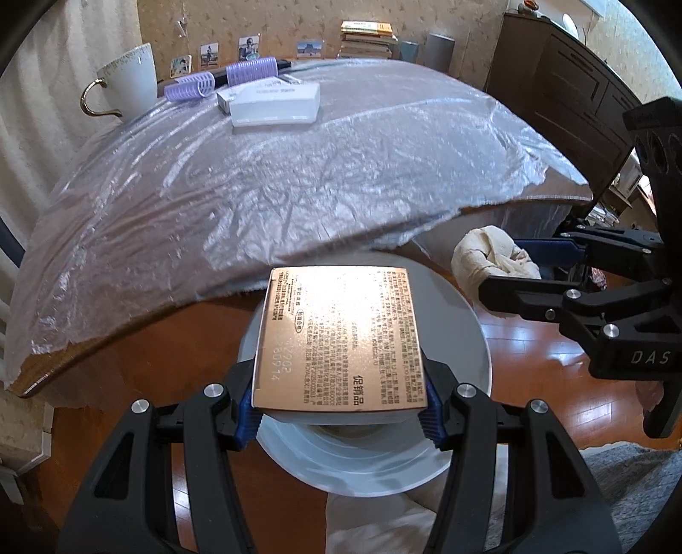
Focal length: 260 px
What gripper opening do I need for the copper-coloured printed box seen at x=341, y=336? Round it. 5 cm
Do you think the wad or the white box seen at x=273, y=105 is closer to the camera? The wad
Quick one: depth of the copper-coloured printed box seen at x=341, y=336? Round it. 8 cm
